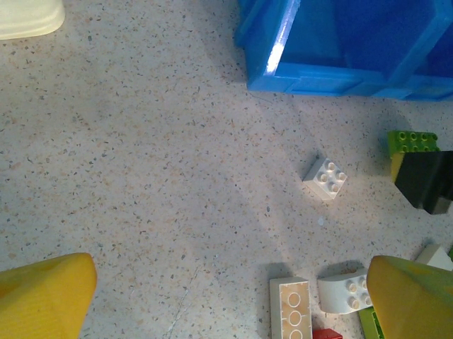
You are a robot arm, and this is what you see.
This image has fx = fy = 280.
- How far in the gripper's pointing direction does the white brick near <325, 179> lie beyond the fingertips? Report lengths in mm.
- 178 mm
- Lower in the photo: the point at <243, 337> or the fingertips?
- The point at <243, 337>
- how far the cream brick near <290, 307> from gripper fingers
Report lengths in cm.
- 18.8 cm
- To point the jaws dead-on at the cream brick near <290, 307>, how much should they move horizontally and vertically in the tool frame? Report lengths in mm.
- 55 mm right and 151 mm down
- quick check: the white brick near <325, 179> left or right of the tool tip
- Right
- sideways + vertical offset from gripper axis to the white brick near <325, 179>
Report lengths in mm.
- 96 mm right and 63 mm down
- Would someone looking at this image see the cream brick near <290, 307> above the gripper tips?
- No
